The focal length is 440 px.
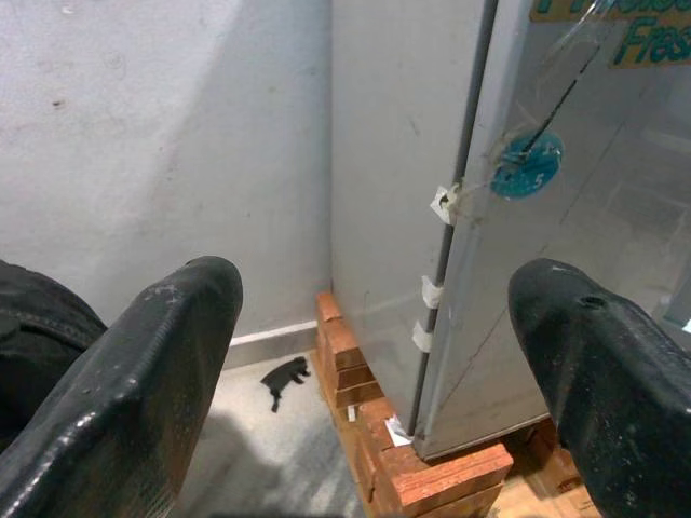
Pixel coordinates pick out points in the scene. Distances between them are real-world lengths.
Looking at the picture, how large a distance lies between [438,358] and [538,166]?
26.7 centimetres

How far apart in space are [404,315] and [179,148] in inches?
19.34

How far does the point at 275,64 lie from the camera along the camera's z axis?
0.752 meters

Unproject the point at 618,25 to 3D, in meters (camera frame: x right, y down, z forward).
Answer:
(0.219, -0.192, 0.351)

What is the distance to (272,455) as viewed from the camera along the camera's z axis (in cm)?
90.9

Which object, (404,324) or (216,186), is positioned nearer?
(404,324)

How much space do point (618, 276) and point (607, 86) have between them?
0.953 feet

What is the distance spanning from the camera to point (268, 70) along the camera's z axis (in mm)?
753

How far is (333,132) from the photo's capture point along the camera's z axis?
0.787 m

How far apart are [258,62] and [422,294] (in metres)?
0.490

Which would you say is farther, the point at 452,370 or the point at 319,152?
the point at 319,152

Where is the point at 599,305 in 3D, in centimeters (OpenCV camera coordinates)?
(4.2, 0.7, 7.3)

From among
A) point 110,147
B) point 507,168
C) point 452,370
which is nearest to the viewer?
point 507,168

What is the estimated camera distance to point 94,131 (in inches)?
28.03

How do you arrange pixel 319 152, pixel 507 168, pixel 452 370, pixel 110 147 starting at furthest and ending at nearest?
pixel 319 152
pixel 110 147
pixel 452 370
pixel 507 168

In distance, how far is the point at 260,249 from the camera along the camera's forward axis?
92.9cm

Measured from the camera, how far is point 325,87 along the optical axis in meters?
0.798

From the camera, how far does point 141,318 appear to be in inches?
2.67

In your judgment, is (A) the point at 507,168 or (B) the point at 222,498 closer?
(A) the point at 507,168

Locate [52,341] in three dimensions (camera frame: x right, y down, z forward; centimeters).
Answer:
(-32.5, 8.7, 48.1)

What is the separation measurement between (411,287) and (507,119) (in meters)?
0.269

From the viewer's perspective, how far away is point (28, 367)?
447mm

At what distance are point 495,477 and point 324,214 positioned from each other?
582 mm
